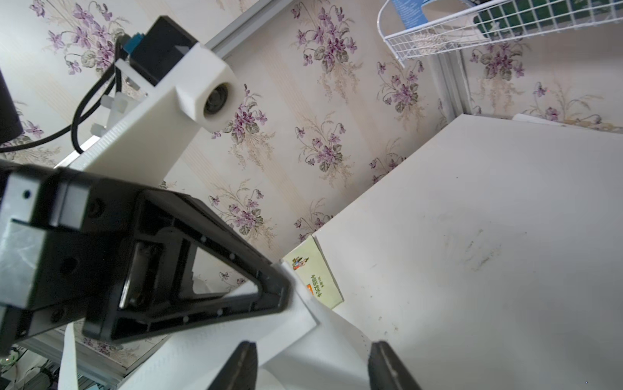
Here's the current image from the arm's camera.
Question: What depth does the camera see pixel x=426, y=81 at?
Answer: 60.5 cm

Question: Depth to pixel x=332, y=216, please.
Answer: 64.7 cm

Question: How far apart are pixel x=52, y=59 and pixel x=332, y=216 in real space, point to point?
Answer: 57.8 cm

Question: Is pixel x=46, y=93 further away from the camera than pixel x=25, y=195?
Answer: yes

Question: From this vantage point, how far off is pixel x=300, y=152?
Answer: 57.8 cm

